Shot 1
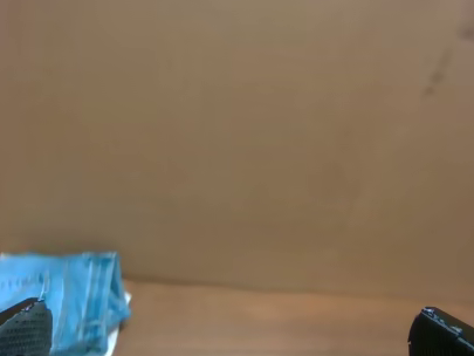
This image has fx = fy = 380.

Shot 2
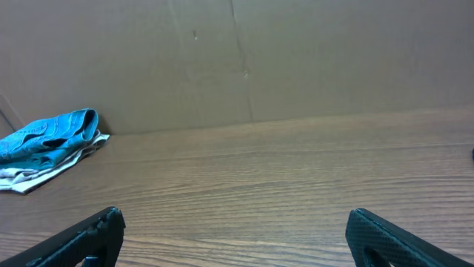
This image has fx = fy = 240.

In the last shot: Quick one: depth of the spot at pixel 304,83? 570 mm
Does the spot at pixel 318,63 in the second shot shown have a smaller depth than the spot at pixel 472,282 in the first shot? Yes
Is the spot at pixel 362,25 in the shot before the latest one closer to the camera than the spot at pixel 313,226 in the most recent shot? No
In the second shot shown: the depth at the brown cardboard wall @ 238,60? 574 mm
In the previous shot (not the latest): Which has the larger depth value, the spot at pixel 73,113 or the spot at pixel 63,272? The spot at pixel 63,272
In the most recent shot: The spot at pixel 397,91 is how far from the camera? 536 mm
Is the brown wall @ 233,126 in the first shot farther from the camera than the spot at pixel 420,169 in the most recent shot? Yes
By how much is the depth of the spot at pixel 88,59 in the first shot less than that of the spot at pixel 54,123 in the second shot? 105 mm
